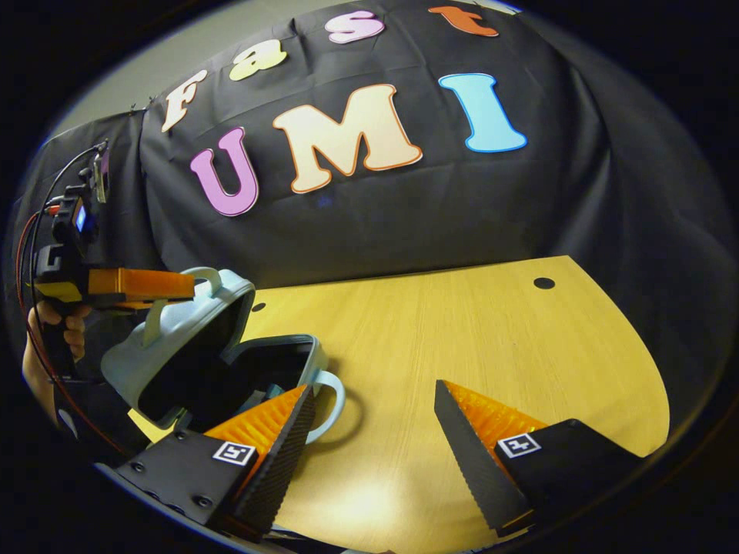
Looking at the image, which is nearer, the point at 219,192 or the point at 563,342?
the point at 563,342

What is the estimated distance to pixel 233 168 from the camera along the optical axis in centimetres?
66.0

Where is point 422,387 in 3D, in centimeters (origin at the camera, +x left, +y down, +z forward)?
(-9.1, 21.6, 38.0)

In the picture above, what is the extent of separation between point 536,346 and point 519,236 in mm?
430

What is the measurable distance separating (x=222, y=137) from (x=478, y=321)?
100.6 centimetres

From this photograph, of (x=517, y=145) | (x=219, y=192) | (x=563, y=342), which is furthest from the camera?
(x=219, y=192)

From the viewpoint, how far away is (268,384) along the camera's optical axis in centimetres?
44.2

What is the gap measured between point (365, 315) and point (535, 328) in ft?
1.343

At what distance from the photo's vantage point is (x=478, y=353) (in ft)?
1.366

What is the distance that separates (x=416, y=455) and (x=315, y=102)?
956 mm

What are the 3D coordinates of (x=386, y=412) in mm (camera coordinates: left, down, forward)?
(-27, 250, 348)

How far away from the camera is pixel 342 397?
0.327 m

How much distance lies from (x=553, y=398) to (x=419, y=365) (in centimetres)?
26.5

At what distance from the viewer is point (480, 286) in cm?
62.1

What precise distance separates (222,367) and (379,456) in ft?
1.218

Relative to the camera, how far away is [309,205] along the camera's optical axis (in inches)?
27.85

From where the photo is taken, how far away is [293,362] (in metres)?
0.480

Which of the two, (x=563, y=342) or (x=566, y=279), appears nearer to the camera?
(x=563, y=342)

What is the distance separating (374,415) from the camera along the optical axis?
1.138ft

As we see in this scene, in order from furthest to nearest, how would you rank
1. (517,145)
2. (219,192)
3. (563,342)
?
(219,192) > (517,145) > (563,342)

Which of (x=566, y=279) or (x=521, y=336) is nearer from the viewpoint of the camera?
(x=521, y=336)

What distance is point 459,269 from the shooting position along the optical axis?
28.76 inches

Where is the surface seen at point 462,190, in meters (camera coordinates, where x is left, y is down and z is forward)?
(-0.262, -0.280, 0.627)
